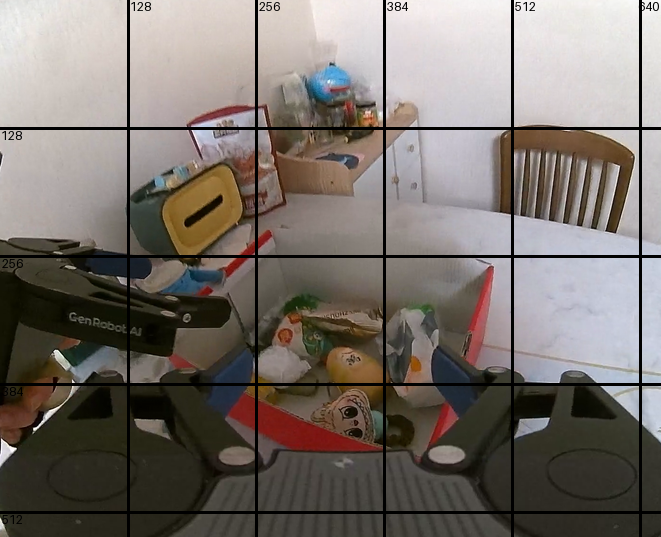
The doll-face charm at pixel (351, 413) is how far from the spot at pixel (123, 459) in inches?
around 9.6in
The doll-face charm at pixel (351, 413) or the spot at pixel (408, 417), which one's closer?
the doll-face charm at pixel (351, 413)
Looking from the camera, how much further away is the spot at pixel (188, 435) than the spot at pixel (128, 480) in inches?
around 0.9in
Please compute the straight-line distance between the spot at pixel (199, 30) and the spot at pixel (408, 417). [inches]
around 35.1in
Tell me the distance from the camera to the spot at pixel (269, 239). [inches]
around 17.5in
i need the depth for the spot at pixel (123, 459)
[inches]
around 1.9in
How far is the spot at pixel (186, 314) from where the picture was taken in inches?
around 7.2in
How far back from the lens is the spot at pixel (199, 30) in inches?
around 26.7in
